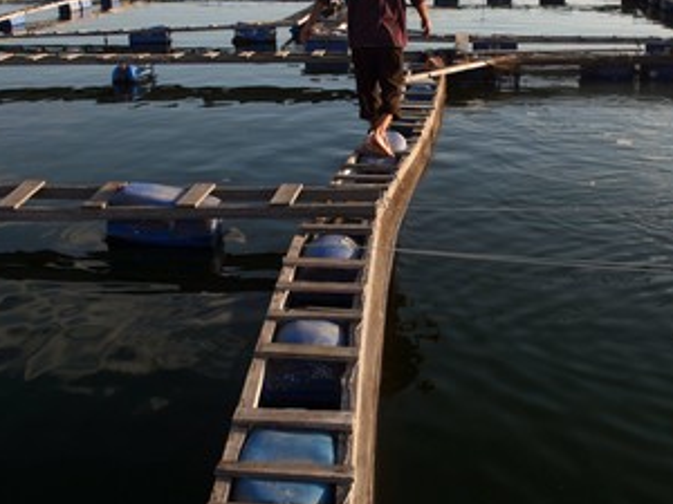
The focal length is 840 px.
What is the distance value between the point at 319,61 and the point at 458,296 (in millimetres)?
15494

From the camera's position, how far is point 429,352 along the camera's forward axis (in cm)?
831

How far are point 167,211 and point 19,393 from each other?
136 inches

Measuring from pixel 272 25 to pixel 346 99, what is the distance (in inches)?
395

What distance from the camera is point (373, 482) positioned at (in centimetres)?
613

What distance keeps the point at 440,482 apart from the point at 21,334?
16.2 feet

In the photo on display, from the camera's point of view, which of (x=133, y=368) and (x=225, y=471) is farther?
(x=133, y=368)

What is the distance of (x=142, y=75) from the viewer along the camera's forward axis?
23.7m

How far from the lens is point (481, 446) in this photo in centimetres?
673

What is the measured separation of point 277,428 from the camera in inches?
219

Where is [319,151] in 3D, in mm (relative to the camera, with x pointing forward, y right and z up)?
(16341, -329, 1958)

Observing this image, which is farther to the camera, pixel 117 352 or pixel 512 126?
pixel 512 126

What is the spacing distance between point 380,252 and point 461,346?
4.59 feet

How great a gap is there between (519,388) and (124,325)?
424 cm

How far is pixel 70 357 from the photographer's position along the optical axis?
8.34m

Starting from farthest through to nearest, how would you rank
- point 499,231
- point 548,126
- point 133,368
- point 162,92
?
point 162,92 → point 548,126 → point 499,231 → point 133,368

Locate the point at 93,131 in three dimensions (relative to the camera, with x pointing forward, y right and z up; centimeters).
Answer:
(1856, -537, 267)

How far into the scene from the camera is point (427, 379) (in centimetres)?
779

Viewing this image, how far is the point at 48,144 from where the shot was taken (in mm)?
17345

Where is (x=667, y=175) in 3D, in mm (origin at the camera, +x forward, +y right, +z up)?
(14007, 5518, 1270)

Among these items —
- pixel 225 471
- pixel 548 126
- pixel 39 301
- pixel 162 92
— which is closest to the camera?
pixel 225 471

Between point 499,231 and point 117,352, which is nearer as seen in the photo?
point 117,352

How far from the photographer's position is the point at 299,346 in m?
6.70
